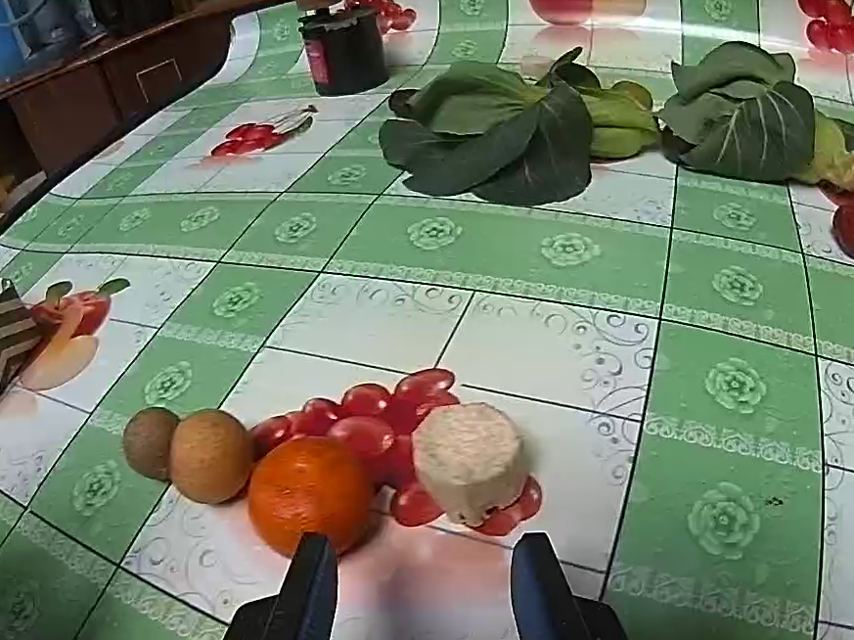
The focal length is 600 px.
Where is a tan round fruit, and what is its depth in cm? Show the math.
Position in the image: (210, 448)
Opposite edges: (211, 409), (211, 503)
Apparent size = 503 - 409 = 94 px
Physical size ~ 2.8 cm
Depth = focal length * physical size / apparent size = 600 * 2.8 / 94 = 17.9 cm
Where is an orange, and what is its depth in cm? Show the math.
Position in the image: (308, 483)
Opposite edges: (247, 496), (372, 496)
Apparent size = 372 - 247 = 125 px
Physical size ~ 3.2 cm
Depth = focal length * physical size / apparent size = 600 * 3.2 / 125 = 15.4 cm
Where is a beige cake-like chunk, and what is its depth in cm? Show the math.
Position in the image: (471, 462)
Opposite edges: (437, 407), (503, 506)
Apparent size = sqrt((503 - 437)**2 + (506 - 407)**2) = 119 px
Physical size ~ 3.1 cm
Depth = focal length * physical size / apparent size = 600 * 3.1 / 119 = 15.6 cm
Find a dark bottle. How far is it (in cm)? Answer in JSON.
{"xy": [340, 37], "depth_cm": 36.8}
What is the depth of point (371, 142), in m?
0.333
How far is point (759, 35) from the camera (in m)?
0.325
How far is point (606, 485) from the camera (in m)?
0.160
